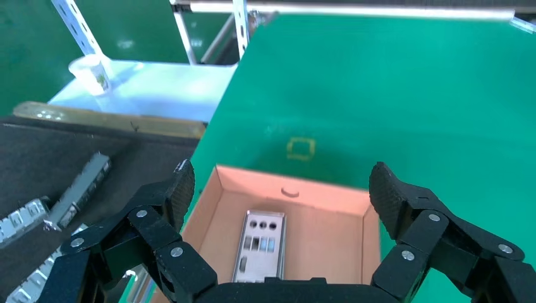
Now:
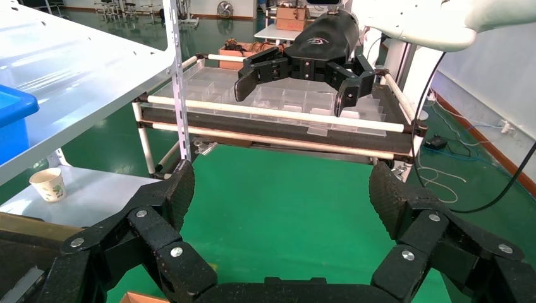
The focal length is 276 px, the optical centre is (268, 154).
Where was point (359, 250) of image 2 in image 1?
[505, 120]
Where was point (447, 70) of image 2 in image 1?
out of view
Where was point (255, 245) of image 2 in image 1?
[358, 117]
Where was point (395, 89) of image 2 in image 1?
out of view
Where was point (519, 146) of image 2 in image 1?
out of view
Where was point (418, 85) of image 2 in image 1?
out of view
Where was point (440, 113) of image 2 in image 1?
out of view
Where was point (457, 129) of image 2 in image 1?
out of view
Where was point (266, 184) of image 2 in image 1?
[354, 50]
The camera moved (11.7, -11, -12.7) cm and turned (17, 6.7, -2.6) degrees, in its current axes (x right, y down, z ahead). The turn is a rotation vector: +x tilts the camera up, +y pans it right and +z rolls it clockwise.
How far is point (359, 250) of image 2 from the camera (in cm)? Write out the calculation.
In image 1: (505, 120)
Lens distortion: small
Without the rotation = (505, 120) rotated by (-17, -6.7, 2.6) degrees = (456, 211)
Parallax in x = 456 − 359 = 97 px
Pixels from centre = 456 − 268 = 188 px
Depth = (focal length × move right − pixels from centre × move ahead) / parallax = (276 × 11.7 − 188 × (-12.7)) / 97 = (3229.2 − (-2387.6)) / 97 = 5616.8 / 97 = 57.9 cm
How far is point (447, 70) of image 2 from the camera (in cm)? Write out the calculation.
In image 1: out of view, so can't triangulate
Depth ≈ 336.9 cm
